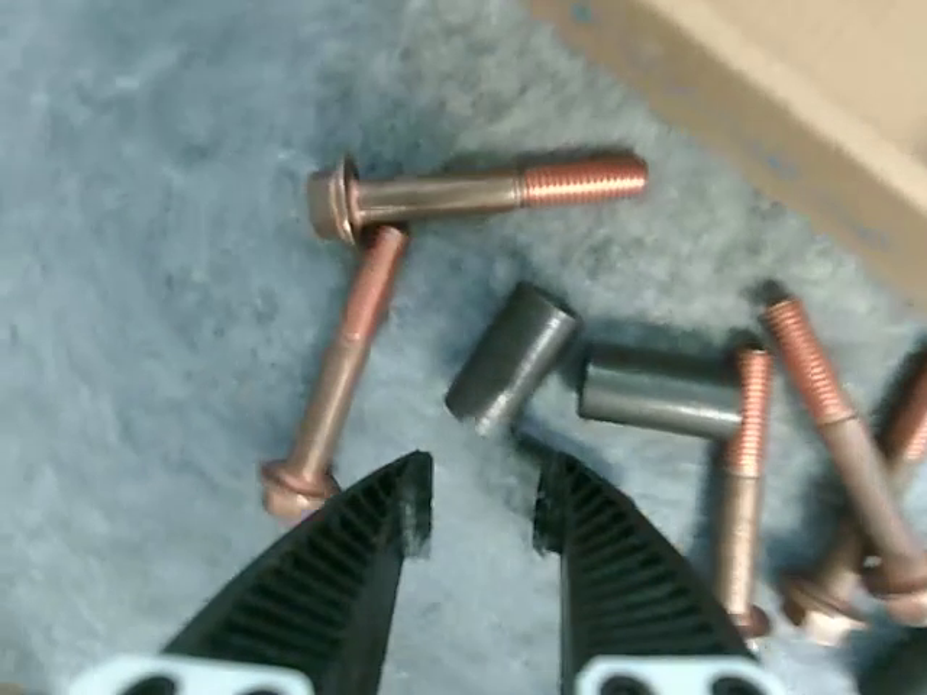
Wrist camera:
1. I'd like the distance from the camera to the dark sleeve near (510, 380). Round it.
The camera is 14 cm from the dark sleeve near (510, 380).
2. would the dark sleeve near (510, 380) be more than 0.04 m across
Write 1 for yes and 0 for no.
0
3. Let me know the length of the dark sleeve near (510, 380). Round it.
3 cm or so.
